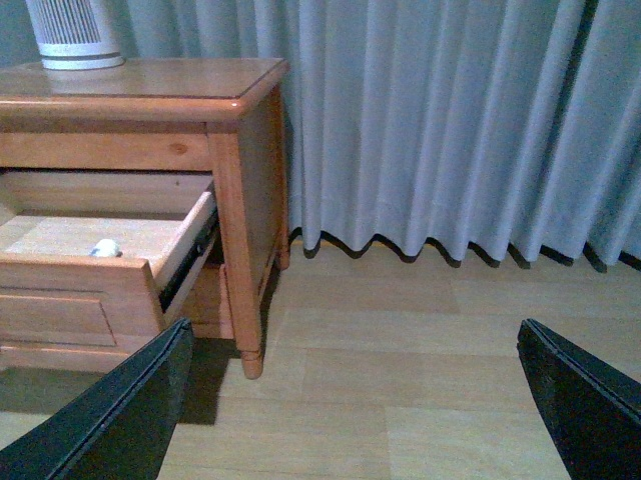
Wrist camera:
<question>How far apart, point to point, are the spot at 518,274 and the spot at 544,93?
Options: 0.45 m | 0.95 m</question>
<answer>0.45 m</answer>
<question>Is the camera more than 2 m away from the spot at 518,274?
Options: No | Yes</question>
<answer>No</answer>
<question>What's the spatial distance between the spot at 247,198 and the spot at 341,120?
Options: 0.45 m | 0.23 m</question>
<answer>0.45 m</answer>
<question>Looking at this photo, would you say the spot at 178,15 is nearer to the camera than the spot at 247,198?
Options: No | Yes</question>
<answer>No</answer>
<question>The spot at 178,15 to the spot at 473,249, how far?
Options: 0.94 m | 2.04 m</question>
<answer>0.94 m</answer>
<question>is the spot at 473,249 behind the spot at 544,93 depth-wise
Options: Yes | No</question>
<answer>Yes</answer>
